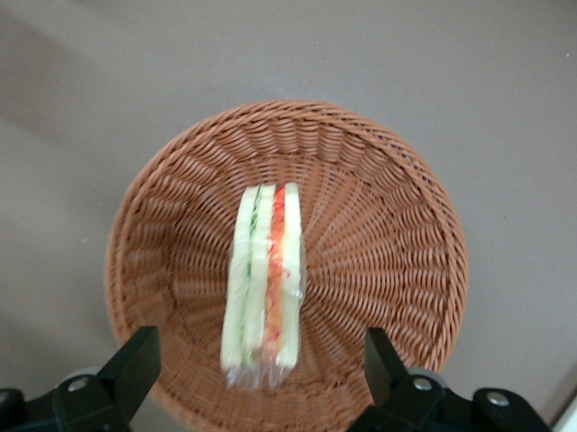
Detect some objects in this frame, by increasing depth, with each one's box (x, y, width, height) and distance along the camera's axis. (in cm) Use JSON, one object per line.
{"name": "wrapped sandwich", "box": [221, 183, 85, 205], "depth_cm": 21.4}
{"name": "brown wicker basket", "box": [107, 101, 361, 330], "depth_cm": 32.3}

